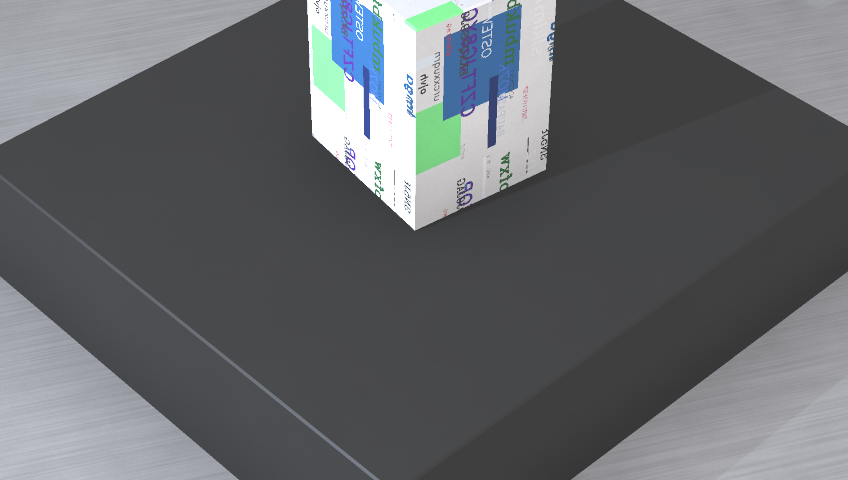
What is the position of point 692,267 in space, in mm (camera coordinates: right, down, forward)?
(95, 10, 713)

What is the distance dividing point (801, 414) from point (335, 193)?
7.49 inches

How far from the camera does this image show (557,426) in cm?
68.9

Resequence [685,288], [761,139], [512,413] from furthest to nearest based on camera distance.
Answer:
[761,139], [685,288], [512,413]

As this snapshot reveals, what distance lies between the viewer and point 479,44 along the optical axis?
0.690 m

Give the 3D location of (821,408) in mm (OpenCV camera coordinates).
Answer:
(147, 62, 745)

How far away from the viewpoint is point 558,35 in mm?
818

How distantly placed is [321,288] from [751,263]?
158 millimetres

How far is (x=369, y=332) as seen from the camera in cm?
68.7

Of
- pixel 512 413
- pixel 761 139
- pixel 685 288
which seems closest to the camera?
pixel 512 413

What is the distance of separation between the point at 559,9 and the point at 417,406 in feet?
0.770

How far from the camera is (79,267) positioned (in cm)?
73.3

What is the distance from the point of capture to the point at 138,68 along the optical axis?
900mm

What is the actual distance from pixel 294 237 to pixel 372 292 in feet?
0.133

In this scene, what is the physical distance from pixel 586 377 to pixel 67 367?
0.666 ft

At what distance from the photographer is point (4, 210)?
2.494 feet

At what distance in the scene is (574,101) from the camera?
30.91 inches

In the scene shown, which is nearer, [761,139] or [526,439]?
[526,439]

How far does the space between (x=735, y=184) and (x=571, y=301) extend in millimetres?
91

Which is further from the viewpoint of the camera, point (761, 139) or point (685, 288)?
point (761, 139)

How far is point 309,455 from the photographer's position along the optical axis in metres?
0.664

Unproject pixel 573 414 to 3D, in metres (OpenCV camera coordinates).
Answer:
(0.051, 0.060, 0.693)
